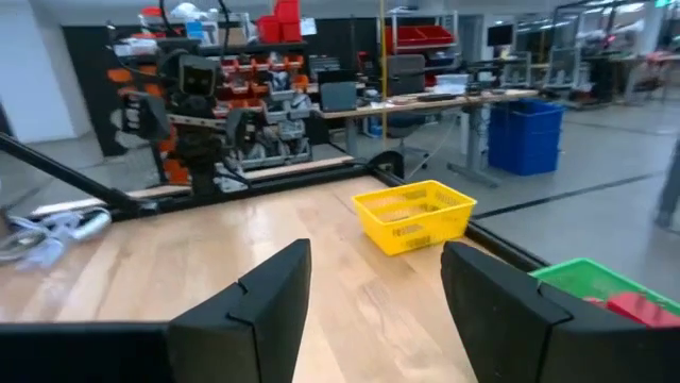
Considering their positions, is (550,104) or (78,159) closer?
(550,104)

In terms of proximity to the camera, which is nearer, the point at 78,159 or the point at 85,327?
the point at 85,327

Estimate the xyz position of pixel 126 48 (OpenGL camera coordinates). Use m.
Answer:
(-1.470, 0.992, -2.317)

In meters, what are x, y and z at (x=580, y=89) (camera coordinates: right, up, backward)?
(3.573, 1.549, -5.064)

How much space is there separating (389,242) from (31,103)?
523.0 cm

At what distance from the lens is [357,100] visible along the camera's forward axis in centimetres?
242.1

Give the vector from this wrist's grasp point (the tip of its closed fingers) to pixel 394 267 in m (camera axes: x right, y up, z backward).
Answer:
(0.058, -0.078, -0.337)

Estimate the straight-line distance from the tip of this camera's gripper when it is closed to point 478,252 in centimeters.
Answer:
3.2

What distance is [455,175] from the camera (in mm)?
3236

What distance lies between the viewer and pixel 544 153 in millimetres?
3074

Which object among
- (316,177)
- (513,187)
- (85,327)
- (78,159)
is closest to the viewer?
(85,327)

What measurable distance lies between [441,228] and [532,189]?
2712 mm

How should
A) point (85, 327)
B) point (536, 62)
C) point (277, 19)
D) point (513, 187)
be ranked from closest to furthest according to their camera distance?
point (85, 327), point (277, 19), point (513, 187), point (536, 62)

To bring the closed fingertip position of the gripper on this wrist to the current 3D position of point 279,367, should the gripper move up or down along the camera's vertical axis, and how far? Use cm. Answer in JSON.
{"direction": "down", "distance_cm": 1.9}

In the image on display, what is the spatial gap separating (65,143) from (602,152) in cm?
629.3

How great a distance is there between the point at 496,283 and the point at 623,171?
383.4 cm

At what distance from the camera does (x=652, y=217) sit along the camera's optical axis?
2209mm

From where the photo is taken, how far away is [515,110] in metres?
3.129

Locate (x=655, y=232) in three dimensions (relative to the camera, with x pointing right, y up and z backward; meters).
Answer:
(1.880, -0.233, -2.030)

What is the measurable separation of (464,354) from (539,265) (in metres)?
0.162

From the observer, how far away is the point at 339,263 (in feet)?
1.519

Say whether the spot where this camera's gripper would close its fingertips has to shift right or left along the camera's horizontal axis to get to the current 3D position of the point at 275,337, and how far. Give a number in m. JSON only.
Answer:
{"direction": "left", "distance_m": 0.024}

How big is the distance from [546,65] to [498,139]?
2.597m

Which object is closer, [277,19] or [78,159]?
[277,19]

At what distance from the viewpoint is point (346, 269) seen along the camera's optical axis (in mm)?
448

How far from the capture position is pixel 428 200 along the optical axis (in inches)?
22.50

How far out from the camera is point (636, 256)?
1819 millimetres
